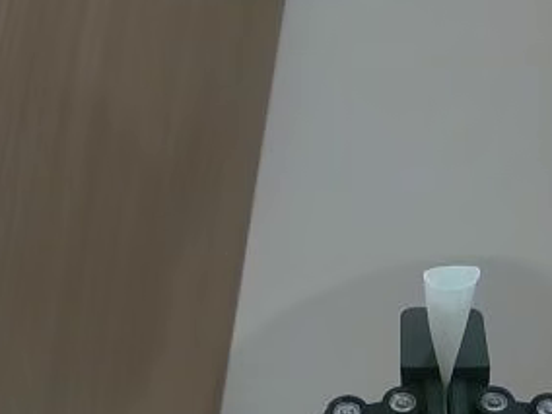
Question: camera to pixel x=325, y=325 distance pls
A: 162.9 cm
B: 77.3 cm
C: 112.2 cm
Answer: B

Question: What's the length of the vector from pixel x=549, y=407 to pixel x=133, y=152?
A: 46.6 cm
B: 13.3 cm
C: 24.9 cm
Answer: A

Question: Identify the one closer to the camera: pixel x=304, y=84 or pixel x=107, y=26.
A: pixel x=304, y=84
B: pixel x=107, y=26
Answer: B

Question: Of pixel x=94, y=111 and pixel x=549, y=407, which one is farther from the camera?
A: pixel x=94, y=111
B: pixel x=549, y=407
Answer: A

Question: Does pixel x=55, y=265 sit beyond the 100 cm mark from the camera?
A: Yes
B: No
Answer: B

